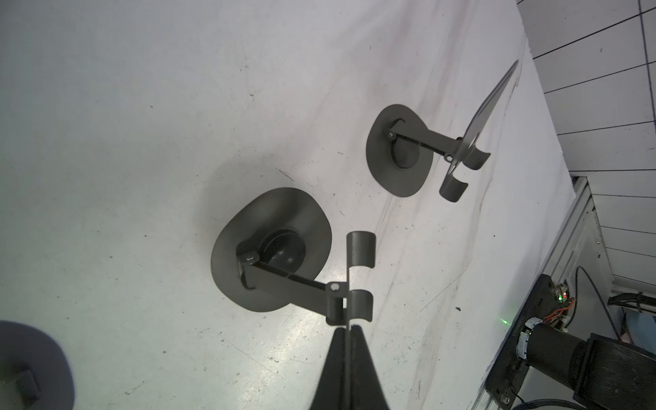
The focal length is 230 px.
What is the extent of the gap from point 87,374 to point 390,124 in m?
0.274

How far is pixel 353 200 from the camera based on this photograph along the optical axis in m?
0.211

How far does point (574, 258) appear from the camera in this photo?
42.2 centimetres

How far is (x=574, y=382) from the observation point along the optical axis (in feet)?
0.941

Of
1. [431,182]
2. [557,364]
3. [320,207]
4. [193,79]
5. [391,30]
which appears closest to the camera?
[193,79]

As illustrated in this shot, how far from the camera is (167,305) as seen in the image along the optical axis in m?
0.152

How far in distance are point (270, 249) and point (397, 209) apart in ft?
0.439

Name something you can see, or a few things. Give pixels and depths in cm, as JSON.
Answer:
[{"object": "black phone stand", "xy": [271, 248], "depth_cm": 16.0}]

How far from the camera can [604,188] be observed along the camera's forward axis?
1.352 ft

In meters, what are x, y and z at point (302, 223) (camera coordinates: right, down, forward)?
(-0.028, 0.012, 0.176)

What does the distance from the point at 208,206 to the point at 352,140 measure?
12.6cm

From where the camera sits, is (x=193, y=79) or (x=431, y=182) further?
(x=431, y=182)

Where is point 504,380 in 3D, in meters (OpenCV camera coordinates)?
(0.242, 0.240, 0.339)

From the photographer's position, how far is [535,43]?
1.152 ft

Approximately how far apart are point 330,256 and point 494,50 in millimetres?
314

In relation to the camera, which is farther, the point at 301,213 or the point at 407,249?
the point at 407,249

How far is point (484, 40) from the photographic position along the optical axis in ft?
0.916

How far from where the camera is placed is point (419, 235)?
25.1 cm
